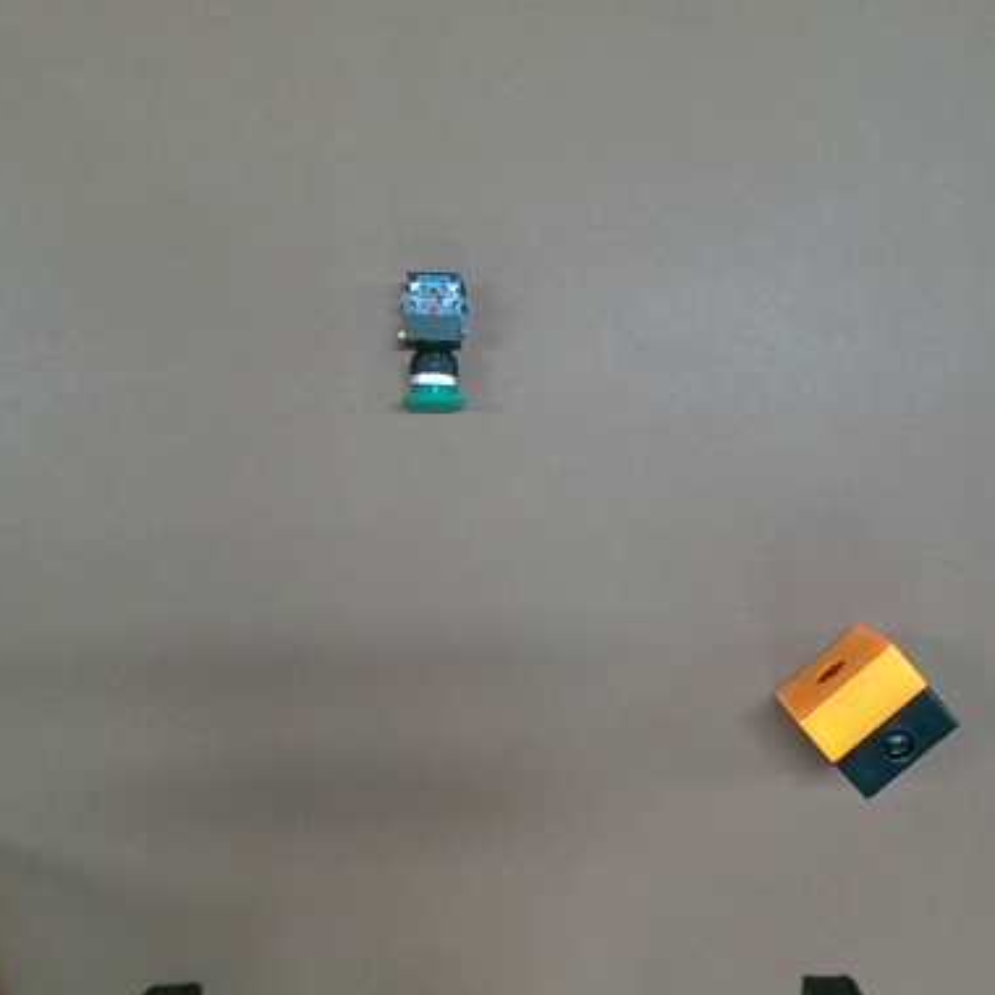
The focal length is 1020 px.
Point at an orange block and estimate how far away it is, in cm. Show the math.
Location: (841, 700)
Opposite edges: (803, 731), (899, 649)
Span in pixels = sqrt((899 - 803)^2 + (731 - 649)^2) = 126 px
Physical span ≈ 7.2 cm
Depth = focal length * physical span / span in pixels = 1020 * 7.2 / 126 = 58.3 cm
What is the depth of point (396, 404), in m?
0.63
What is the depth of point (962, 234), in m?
0.61
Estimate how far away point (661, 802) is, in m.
0.68
